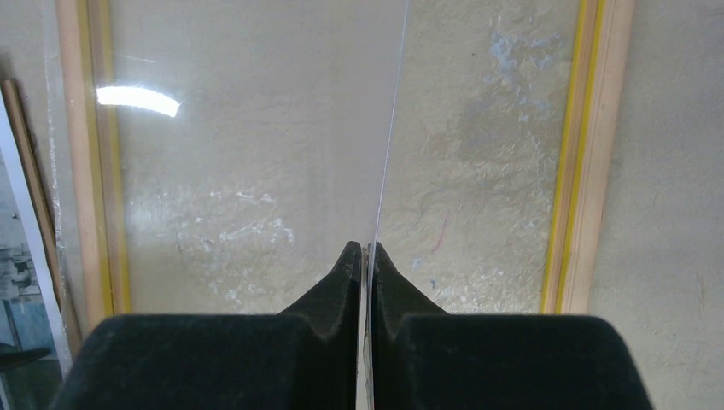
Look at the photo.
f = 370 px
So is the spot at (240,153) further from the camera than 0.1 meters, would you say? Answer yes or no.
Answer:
Yes.
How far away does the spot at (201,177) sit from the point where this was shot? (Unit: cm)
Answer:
I'd say 25.5 centimeters.
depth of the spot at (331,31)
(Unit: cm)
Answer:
Its depth is about 22.8 centimeters.
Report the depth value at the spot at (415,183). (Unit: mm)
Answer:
The spot at (415,183) sits about 237 millimeters away.
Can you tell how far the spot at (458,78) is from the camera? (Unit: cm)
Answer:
Looks like 22.3 centimeters.
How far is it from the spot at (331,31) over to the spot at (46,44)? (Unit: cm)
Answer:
About 20.2 centimeters, straight-line.
